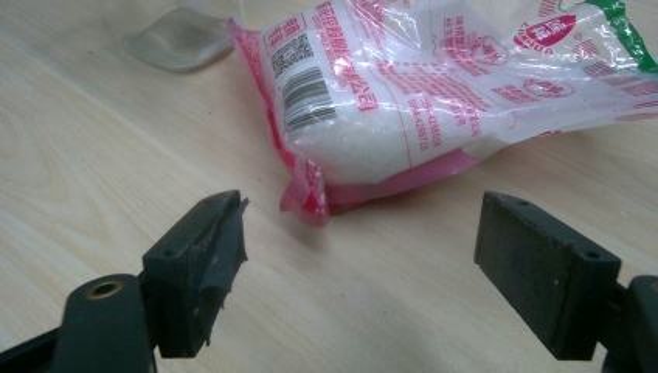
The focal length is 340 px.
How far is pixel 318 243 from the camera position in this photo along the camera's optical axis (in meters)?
0.152

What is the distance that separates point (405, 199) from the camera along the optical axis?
16.5 centimetres

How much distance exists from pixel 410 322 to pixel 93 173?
16.8 cm

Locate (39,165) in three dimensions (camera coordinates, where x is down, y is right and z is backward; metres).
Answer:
(-0.011, -0.149, -0.172)

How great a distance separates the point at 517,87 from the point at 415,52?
0.168 ft

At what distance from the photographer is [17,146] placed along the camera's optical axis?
179mm

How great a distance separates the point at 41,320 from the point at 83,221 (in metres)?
0.044

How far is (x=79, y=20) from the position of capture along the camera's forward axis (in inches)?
9.73

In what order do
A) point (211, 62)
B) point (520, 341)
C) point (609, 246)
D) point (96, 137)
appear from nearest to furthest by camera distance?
1. point (520, 341)
2. point (609, 246)
3. point (96, 137)
4. point (211, 62)

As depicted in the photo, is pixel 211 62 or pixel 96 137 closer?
pixel 96 137

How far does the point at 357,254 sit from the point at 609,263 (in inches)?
3.80

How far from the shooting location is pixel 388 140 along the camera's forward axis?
13.2cm

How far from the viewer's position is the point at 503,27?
180 millimetres

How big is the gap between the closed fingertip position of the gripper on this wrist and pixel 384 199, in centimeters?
5.6

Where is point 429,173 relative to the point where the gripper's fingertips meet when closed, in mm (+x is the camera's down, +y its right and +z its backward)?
(-12, 34, -30)

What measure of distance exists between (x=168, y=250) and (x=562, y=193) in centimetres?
18.4

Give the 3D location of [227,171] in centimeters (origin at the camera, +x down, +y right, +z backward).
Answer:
(-0.8, -5.2, -17.3)

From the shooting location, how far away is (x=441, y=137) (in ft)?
0.436

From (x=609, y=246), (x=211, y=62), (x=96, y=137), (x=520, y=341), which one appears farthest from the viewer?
(x=211, y=62)

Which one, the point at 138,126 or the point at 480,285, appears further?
the point at 138,126

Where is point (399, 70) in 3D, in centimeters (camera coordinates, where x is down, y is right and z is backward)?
(-5.4, 3.3, -15.6)

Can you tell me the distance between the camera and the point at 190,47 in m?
0.225

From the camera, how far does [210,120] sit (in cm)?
19.3

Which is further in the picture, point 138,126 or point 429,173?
point 138,126

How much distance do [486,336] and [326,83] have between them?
0.391ft

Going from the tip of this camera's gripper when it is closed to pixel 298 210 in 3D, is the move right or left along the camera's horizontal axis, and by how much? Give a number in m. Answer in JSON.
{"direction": "left", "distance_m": 0.020}

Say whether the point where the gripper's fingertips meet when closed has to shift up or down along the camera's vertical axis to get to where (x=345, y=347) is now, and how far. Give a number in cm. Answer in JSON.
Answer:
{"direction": "down", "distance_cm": 5.5}
